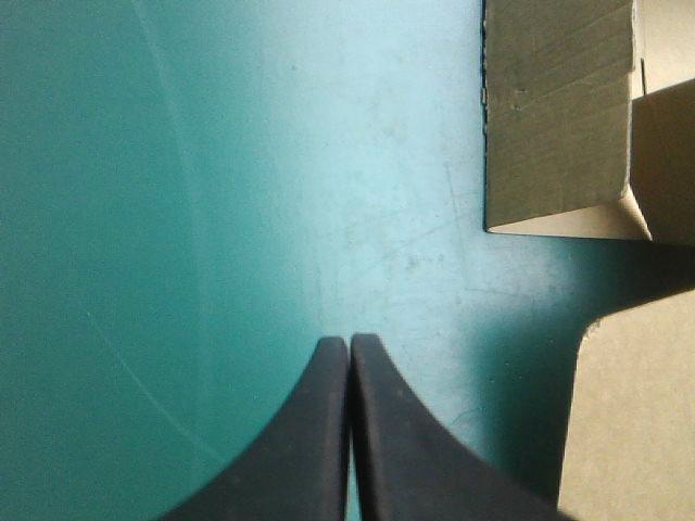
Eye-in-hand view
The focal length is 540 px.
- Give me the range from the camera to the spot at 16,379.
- Measured from the camera, the spot at 16,379 is 0.288 metres away.
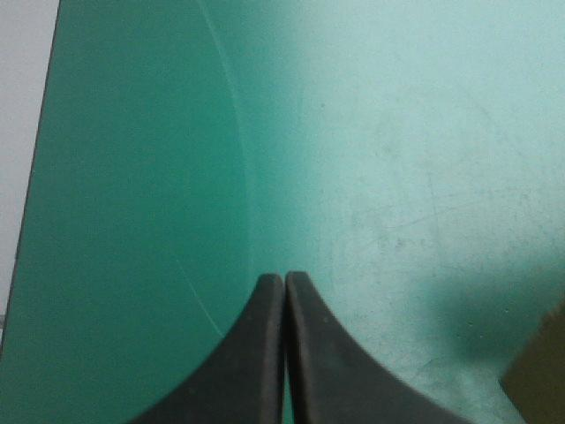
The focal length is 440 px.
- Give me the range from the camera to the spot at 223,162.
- Measured from the camera, the spot at 223,162 is 0.383 metres away.
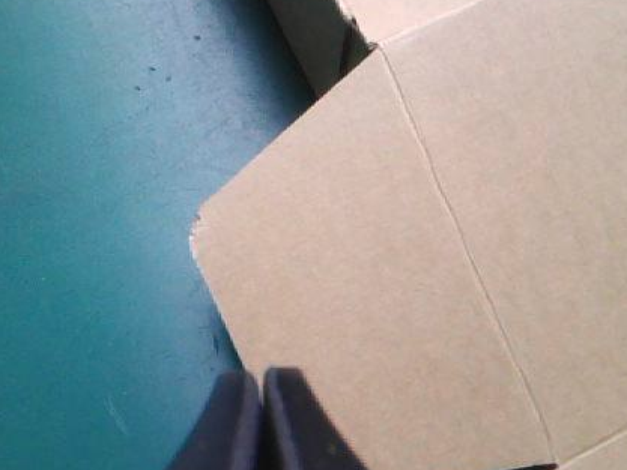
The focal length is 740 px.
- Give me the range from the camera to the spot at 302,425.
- Measured from the camera, the spot at 302,425 is 0.097 metres away.
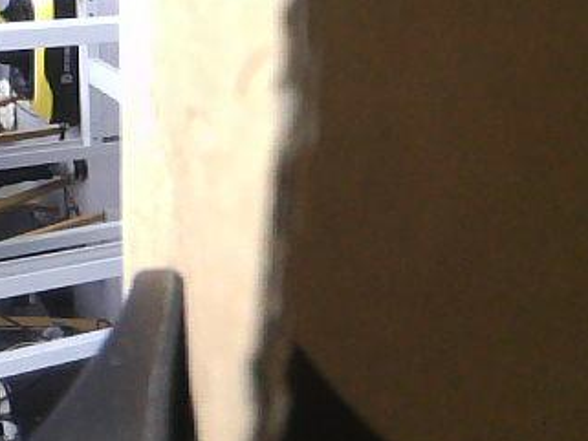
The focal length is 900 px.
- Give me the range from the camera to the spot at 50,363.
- Measured from the camera, the spot at 50,363 is 1.994 metres away.
